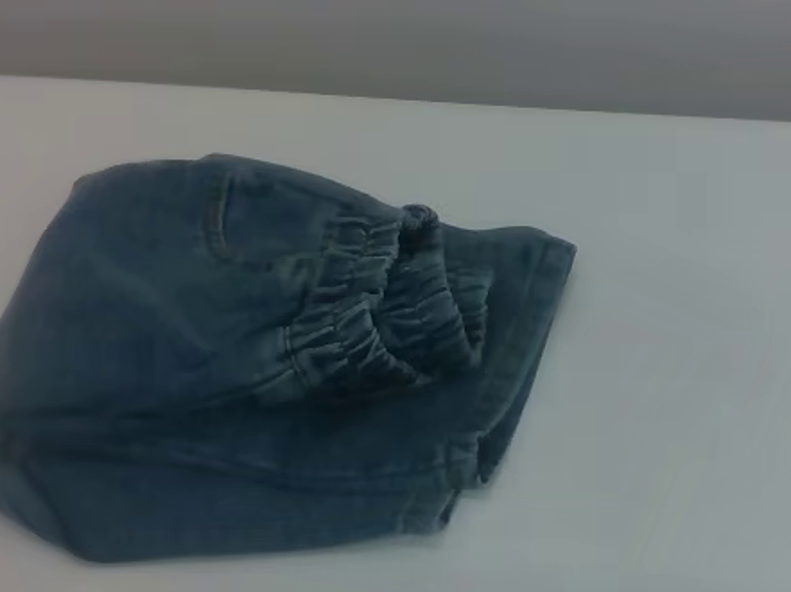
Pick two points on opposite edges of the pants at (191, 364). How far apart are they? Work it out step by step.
Real span ≈ 28.2 cm
Opposite edges: (2, 317), (508, 444)
Apparent span = √((508 − 2)² + (444 − 317)²) = 522 px
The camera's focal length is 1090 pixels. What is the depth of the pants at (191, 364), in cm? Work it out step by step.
Distance = focal length × real span ÷ apparent span = 1090 × 28.2 ÷ 522 = 58.9 cm
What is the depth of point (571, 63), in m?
0.81
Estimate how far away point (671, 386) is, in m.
0.59
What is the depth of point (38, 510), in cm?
53.0
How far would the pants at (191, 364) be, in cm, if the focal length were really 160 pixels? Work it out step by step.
Distance = focal length × real span ÷ apparent span = 160 × 28.2 ÷ 522 = 8.6 cm
